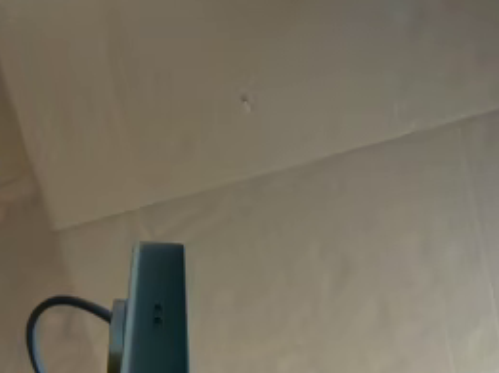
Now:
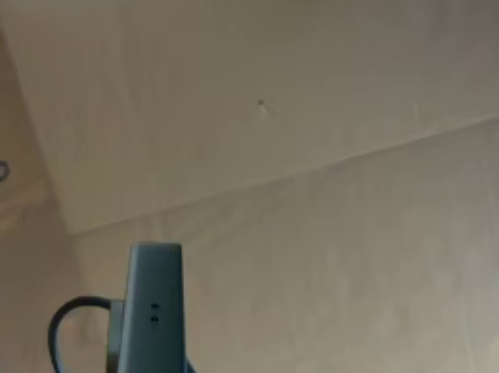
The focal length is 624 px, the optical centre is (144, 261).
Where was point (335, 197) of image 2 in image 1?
[318, 194]
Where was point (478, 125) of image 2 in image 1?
[457, 123]
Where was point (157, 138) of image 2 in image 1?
[142, 134]
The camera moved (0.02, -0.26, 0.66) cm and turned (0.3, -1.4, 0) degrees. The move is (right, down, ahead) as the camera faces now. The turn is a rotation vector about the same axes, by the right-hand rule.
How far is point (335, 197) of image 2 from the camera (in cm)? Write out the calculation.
Match in image 1: (318, 194)
Lens distortion: small
Without the rotation = (318, 194) rotated by (-0.3, 1.4, 0) degrees = (334, 197)
Shift in x = 334 - 335 = -1 px, too small to triangulate
Estimated depth ≈ 93.8 cm
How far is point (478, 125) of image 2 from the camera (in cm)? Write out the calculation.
Match in image 1: (457, 123)
Lens distortion: small
Without the rotation = (457, 123) rotated by (-0.3, 1.4, 0) degrees = (476, 125)
Shift in x = 476 - 478 = -2 px, too small to triangulate
Estimated depth ≈ 86.6 cm
